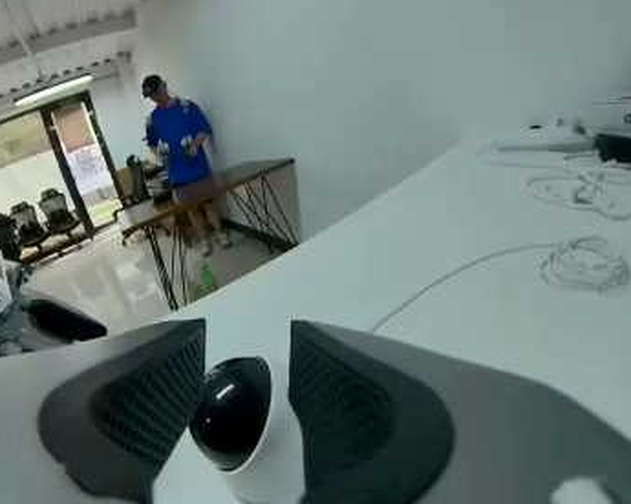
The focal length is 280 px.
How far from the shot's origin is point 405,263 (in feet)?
1.23

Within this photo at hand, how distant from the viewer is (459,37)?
0.63 meters

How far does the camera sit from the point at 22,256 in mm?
2816

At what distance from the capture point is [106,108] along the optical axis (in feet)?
10.16

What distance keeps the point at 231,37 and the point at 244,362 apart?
178.2 centimetres

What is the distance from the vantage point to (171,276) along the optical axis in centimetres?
207.8

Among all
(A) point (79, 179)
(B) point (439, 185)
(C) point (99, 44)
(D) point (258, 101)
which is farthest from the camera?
(A) point (79, 179)

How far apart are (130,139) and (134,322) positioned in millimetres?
3359

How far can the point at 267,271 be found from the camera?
44.1cm

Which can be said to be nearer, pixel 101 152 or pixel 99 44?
pixel 99 44

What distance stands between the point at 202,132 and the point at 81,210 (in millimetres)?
3166

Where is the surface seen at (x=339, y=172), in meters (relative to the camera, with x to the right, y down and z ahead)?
(0.120, -0.372, 1.282)

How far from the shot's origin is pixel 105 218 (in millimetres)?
3627

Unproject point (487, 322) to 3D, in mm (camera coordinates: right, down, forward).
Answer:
(164, 71, 257)

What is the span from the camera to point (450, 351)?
0.805 ft

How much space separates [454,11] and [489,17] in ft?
0.34

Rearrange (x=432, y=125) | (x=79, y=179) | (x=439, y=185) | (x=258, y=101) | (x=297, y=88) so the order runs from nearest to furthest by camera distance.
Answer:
1. (x=439, y=185)
2. (x=432, y=125)
3. (x=297, y=88)
4. (x=258, y=101)
5. (x=79, y=179)

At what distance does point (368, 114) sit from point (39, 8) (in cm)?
318.8

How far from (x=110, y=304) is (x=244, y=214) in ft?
4.45

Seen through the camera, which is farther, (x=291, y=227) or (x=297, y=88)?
(x=291, y=227)

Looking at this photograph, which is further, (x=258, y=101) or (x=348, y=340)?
(x=258, y=101)

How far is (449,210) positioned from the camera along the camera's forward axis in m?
0.46

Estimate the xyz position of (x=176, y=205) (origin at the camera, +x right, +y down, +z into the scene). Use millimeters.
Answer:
(-673, -211, 1215)
